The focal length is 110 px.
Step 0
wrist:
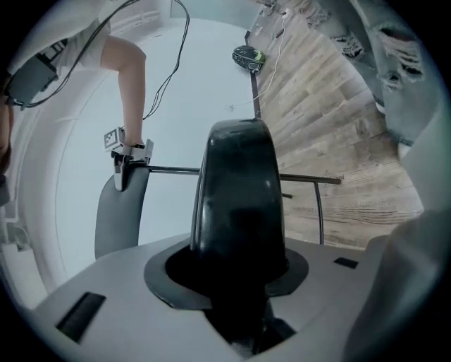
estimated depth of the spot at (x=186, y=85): 88.8 centimeters.
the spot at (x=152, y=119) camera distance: 78.0 centimeters.
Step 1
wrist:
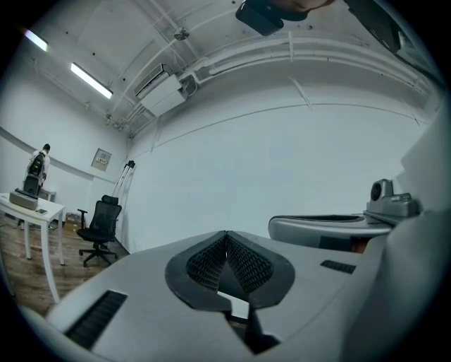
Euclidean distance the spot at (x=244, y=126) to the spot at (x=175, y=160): 104.4 centimeters.
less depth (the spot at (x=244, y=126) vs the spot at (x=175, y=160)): The spot at (x=244, y=126).
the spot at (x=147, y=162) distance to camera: 186.2 centimeters.
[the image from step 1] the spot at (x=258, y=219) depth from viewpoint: 80.3 centimeters.
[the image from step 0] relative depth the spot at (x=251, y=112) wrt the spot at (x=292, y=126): 38.4 centimeters.
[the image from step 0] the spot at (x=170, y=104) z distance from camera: 83.0 centimeters.
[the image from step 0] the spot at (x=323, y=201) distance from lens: 41.3 centimeters.
